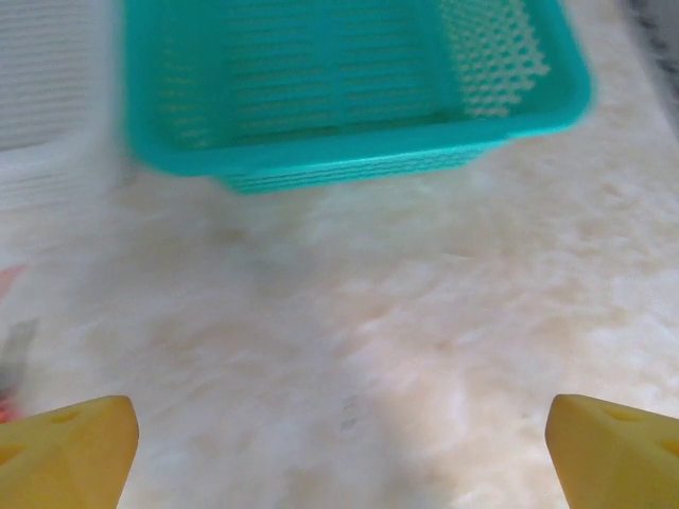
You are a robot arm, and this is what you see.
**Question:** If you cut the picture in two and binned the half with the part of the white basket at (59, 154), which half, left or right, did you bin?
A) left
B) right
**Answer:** A

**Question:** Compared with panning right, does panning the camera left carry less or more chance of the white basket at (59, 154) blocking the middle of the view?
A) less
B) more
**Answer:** B

